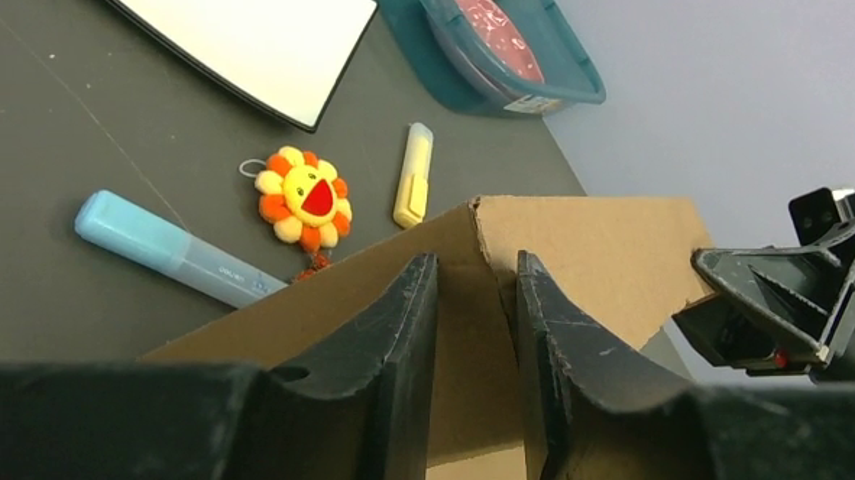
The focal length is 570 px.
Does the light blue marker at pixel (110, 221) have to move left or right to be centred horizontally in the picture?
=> Right.
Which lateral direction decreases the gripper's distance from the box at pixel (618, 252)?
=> Right.
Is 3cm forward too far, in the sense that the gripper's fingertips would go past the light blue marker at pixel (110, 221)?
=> No.
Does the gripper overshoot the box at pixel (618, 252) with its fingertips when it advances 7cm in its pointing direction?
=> Yes.
